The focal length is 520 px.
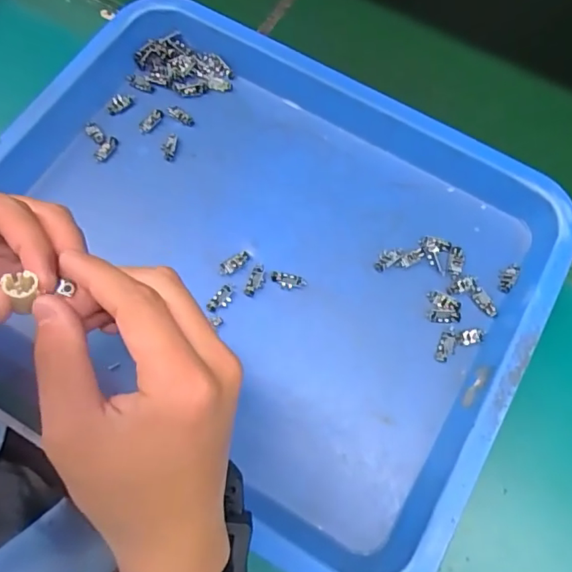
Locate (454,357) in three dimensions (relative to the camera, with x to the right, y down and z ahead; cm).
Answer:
(12.9, 5.4, 39.5)

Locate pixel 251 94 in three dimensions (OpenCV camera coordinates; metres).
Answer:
(-0.032, -0.177, 0.477)

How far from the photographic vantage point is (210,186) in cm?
44.4

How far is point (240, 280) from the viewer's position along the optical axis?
41.2cm

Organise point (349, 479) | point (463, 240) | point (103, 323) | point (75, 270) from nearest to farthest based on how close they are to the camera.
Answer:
point (75, 270)
point (103, 323)
point (349, 479)
point (463, 240)

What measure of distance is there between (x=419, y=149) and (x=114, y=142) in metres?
0.265

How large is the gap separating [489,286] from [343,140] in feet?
0.587

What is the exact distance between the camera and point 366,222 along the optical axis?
431mm

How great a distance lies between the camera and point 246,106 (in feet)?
1.555

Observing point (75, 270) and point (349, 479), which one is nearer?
point (75, 270)

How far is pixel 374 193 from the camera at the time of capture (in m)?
0.440

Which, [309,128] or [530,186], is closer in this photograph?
[530,186]

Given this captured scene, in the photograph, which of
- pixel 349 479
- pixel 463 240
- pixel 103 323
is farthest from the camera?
pixel 463 240

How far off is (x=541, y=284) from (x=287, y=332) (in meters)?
0.193

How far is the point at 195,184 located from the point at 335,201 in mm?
120

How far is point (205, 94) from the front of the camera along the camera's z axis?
47.7cm

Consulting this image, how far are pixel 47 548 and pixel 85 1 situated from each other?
0.491 meters

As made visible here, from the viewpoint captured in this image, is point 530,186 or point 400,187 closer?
point 530,186

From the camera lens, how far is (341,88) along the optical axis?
43.8 centimetres

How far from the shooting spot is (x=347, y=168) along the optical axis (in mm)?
450

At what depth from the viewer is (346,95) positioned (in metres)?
0.438

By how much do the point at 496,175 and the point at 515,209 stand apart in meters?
0.034

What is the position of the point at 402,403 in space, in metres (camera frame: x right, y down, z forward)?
(0.086, 0.086, 0.386)
